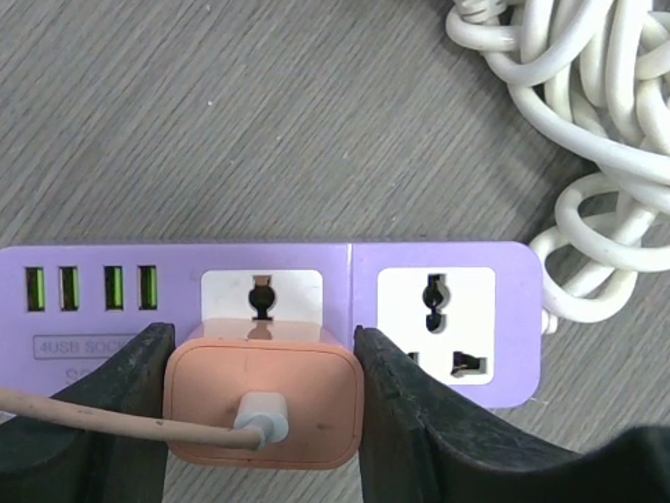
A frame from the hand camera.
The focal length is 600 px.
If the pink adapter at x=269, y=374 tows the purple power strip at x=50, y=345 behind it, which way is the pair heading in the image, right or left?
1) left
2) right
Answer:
2
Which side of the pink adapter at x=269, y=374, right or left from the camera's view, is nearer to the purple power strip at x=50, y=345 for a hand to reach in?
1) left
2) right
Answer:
1
